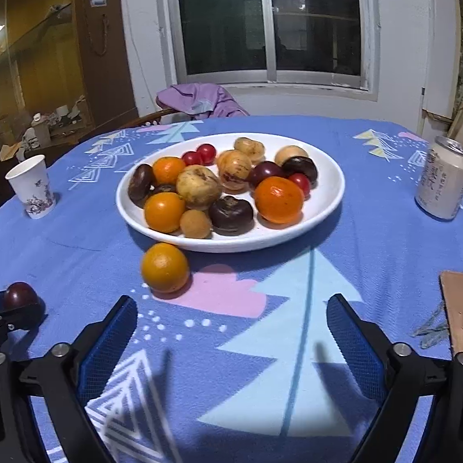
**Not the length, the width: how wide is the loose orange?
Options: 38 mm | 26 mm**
38 mm

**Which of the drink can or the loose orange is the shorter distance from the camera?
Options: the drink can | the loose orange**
the loose orange

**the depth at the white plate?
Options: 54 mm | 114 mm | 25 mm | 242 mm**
242 mm

